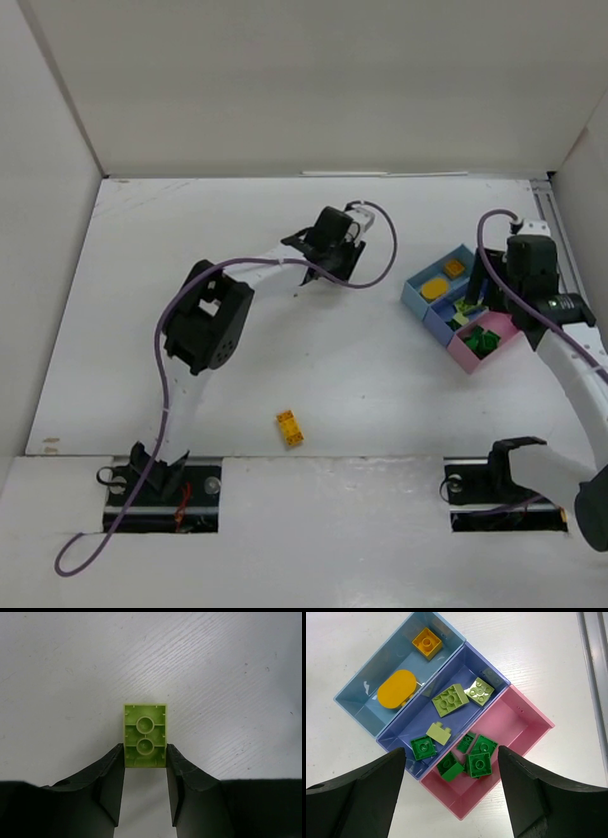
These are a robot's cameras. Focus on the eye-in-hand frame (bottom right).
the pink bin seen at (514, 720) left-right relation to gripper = right
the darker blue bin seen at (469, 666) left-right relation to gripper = right
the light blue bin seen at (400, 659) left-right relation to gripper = left
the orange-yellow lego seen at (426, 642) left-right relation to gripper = left
